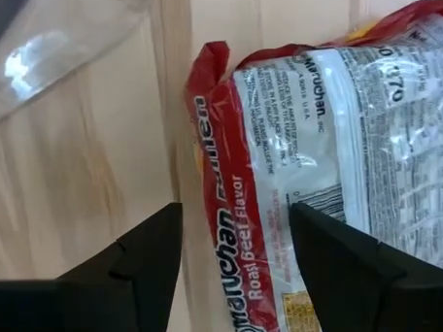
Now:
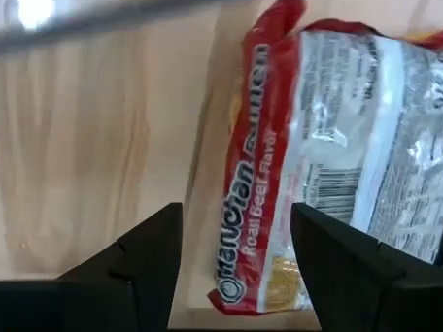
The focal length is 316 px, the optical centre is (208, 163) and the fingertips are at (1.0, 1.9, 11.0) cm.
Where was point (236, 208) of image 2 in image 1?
[228, 257]
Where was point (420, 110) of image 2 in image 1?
[380, 108]
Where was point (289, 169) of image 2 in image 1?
[266, 206]
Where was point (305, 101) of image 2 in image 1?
[259, 137]
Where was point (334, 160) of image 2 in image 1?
[310, 184]
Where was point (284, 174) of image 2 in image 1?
[262, 212]
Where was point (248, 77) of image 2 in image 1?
[198, 129]
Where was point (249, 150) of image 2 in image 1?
[222, 197]
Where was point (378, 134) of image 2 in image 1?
[345, 145]
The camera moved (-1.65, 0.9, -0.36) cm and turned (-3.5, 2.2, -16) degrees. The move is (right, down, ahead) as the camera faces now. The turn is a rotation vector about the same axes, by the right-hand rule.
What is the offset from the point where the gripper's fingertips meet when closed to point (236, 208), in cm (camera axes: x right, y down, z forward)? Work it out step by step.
Same point in image 1: (228, 257)
Lens distortion: small
Corrected for the turn = (228, 257) rotated by (3.5, -2.2, 16) degrees = (192, 237)
Disparity in x = 192 - 236 = -44 px
Pixels from centre = 192 - 208 = -16 px
Depth = (focal length * move right - pixels from centre * move ahead) / disparity = (316 * (-1.65) - (-16) * (-0.36)) / (-44) = (-521.4 - 5.76) / (-44) = -527.16 / (-44) = 12.0 cm
Right of the camera = (x - centre x) * depth / focal length = (236 - 208) * 12.0 / 316 = 1.1 cm
Down from the camera = (y - centre y) * depth / focal length = (208 - 163) * 12.0 / 316 = 1.7 cm
Offset = (right, down, depth) - fingertips = (1.1, 1.7, 12.0) - (1.0, 1.9, 11.0) = (0.1, -0.2, 1.0) cm
Between the fingers? maybe
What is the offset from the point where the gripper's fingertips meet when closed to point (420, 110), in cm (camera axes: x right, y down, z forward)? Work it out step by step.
Same point in image 1: (380, 108)
Lens distortion: small
Corrected for the turn = (380, 108) rotated by (3.5, -2.2, 16) degrees = (377, 137)
Disparity in x = 377 - 420 = -43 px
Pixels from centre = 377 - 208 = 169 px
Depth = (focal length * move right - pixels from centre * move ahead) / disparity = (316 * (-1.65) - 169 * (-0.36)) / (-43) = (-521.4 - (-60.84)) / (-43) = -460.56 / (-43) = 10.7 cm
Right of the camera = (x - centre x) * depth / focal length = (420 - 208) * 10.7 / 316 = 7.2 cm
Down from the camera = (y - centre y) * depth / focal length = (110 - 163) * 10.7 / 316 = -1.8 cm
Offset = (right, down, depth) - fingertips = (7.2, -1.8, 10.7) - (1.0, 1.9, 11.0) = (6.2, -3.7, -0.3) cm
Between the fingers? no
